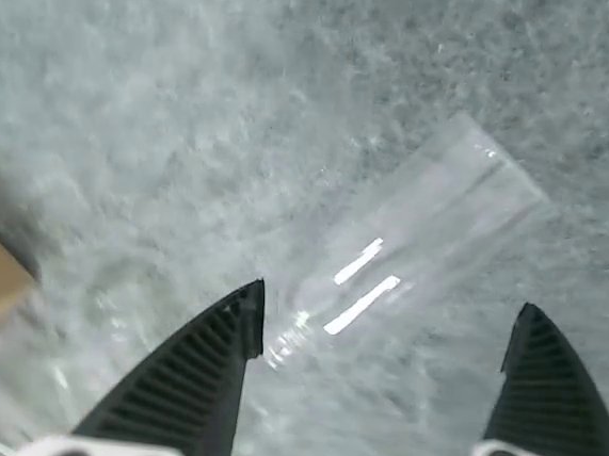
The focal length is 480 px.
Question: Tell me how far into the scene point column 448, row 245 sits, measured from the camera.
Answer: 7 in

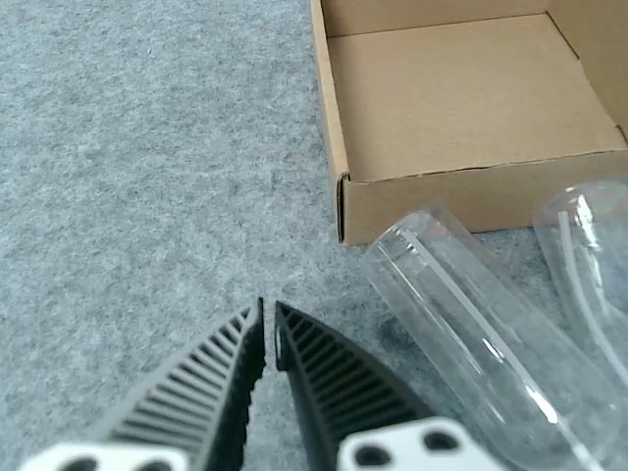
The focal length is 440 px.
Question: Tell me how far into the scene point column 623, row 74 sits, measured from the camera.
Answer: 9 in

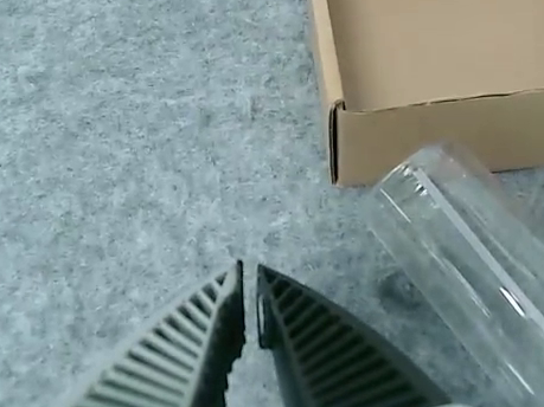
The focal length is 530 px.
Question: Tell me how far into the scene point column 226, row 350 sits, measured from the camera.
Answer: 4 in

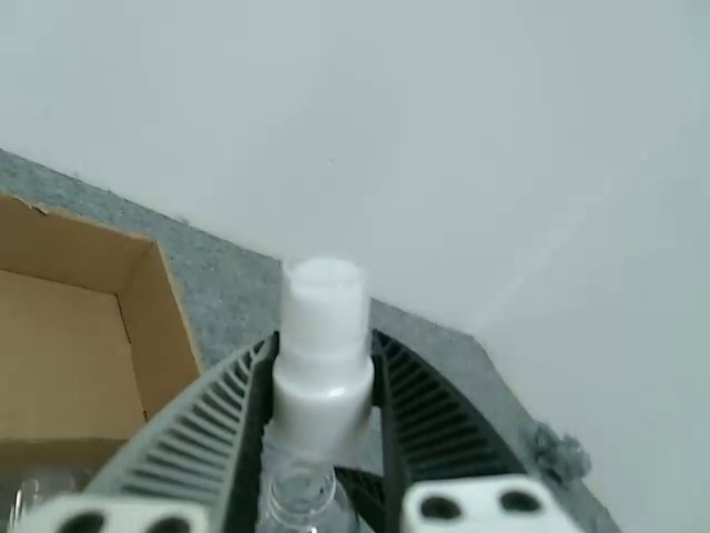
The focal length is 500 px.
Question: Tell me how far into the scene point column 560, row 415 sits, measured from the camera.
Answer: 30 in

